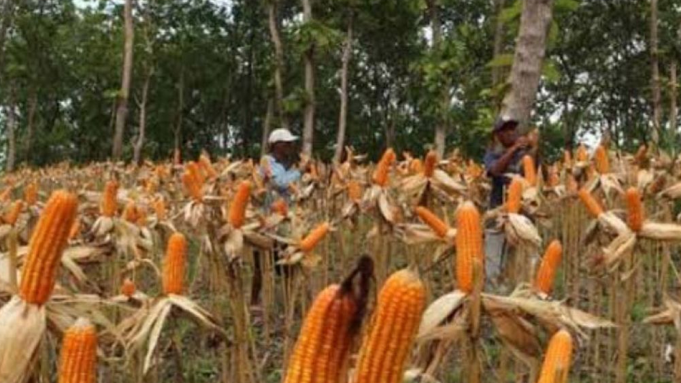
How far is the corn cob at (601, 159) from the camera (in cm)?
711.3
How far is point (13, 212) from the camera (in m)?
4.00
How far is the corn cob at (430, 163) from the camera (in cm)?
631.6
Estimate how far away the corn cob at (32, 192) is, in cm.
591.0
